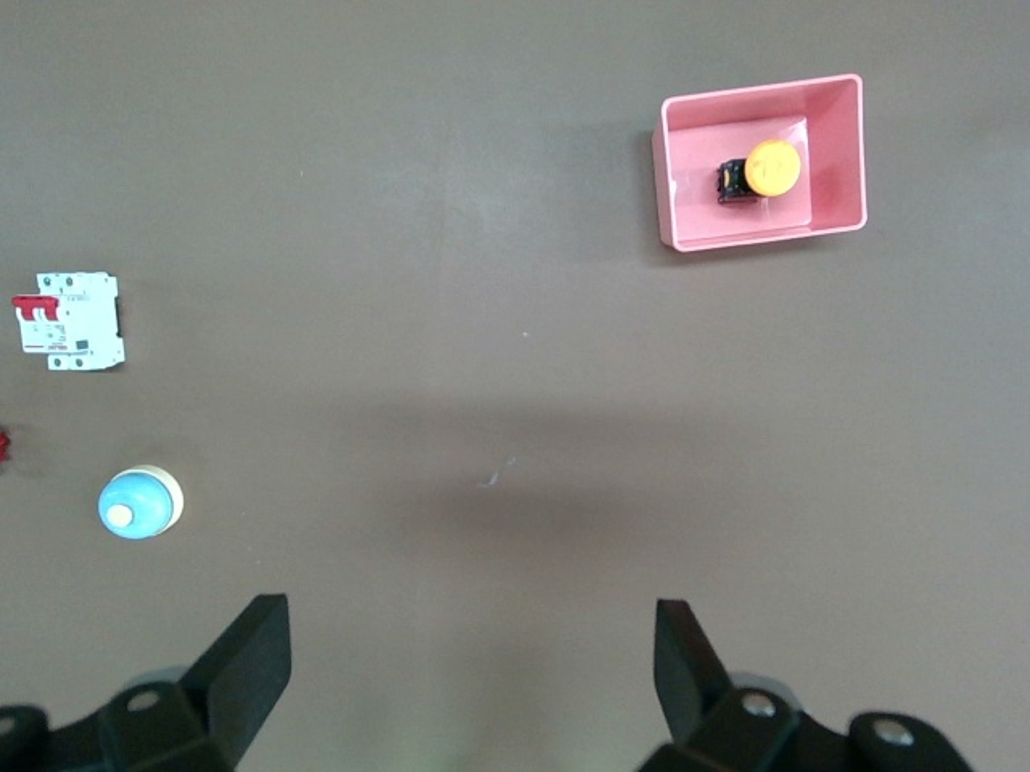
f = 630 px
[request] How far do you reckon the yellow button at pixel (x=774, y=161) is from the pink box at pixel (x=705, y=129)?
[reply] ~9.3 centimeters
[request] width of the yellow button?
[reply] ~3.9 centimeters
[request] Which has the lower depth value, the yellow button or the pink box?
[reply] The yellow button
